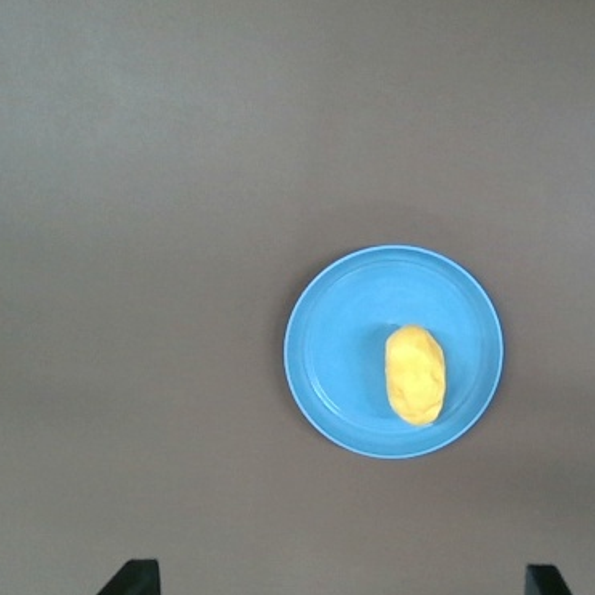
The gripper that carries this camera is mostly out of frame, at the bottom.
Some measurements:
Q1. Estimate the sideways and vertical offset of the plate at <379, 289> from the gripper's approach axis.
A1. 0.6 cm right, 6.9 cm up

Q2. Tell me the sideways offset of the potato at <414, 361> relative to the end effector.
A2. 3.6 cm right

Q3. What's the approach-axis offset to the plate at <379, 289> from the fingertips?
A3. 41.0 cm

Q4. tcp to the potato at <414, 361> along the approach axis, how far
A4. 36.7 cm

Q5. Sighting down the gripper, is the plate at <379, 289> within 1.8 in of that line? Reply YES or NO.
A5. NO

